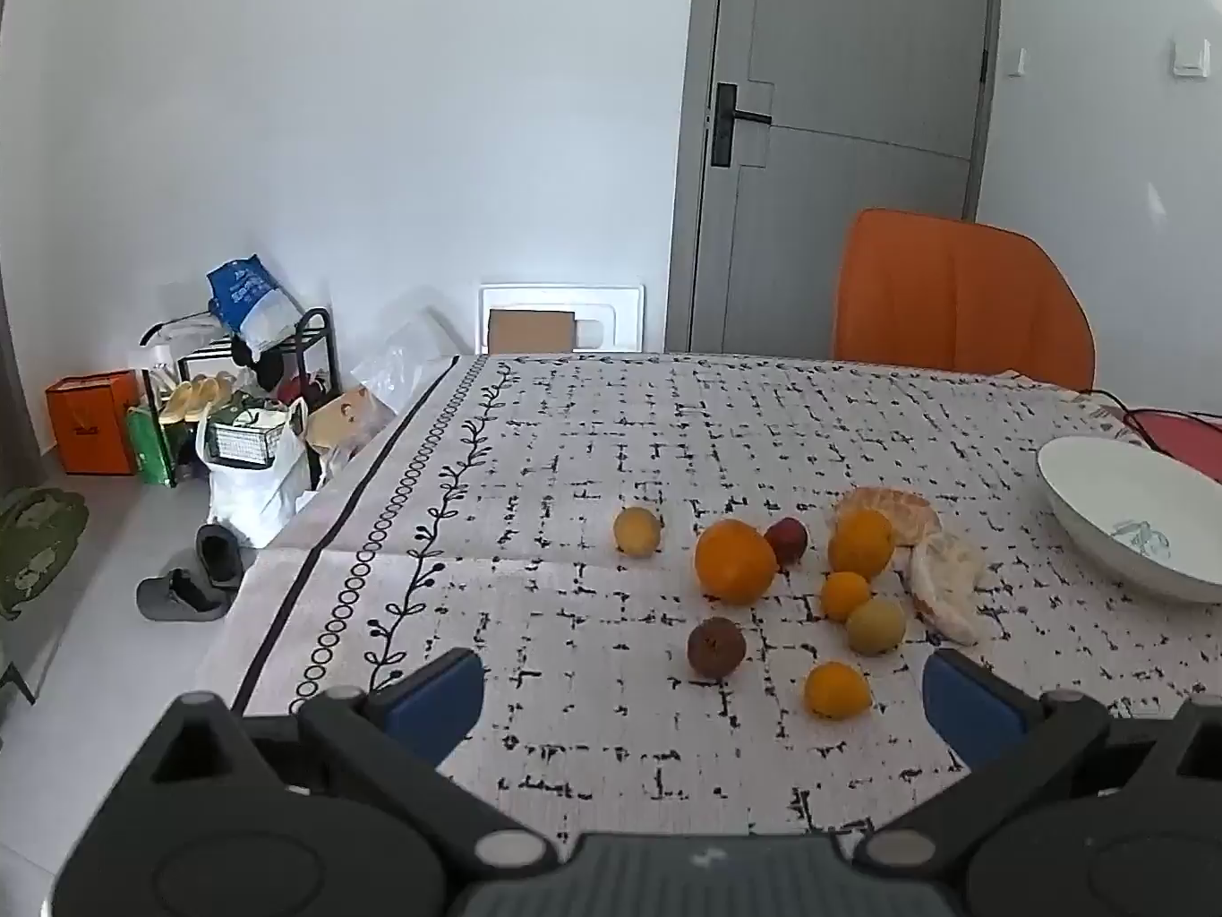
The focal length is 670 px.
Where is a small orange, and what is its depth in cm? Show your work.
Location: (736, 567)
Edges: (695, 548), (774, 575)
Size in pixels = √((774 − 695)² + (575 − 548)²) = 83 px
Physical size ≈ 4.1 cm
Depth = focal length × physical size / size in pixels = 670 × 4.1 / 83 = 33.1 cm
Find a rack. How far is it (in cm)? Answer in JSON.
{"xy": [312, 328], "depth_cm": 164.9}
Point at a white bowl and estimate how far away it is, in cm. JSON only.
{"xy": [1158, 522], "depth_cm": 43.3}
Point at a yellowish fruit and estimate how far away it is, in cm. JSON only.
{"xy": [835, 691], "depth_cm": 26.3}
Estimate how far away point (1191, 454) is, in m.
0.607
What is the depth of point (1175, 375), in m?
1.039
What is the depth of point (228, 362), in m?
1.570
